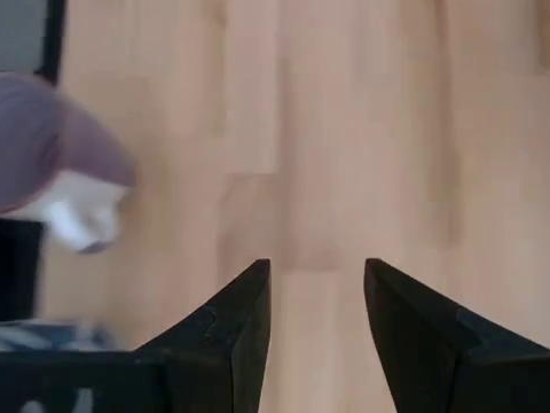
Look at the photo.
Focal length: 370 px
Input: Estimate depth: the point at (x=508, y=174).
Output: The depth is 27.6 centimetres.
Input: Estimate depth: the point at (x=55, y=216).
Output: The depth is 22.5 centimetres.
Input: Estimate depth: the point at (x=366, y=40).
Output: The depth is 30.1 centimetres.
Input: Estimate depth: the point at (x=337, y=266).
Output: The depth is 27.7 centimetres.
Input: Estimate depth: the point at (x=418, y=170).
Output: The depth is 28.2 centimetres.
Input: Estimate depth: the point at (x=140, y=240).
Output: The depth is 29.3 centimetres.
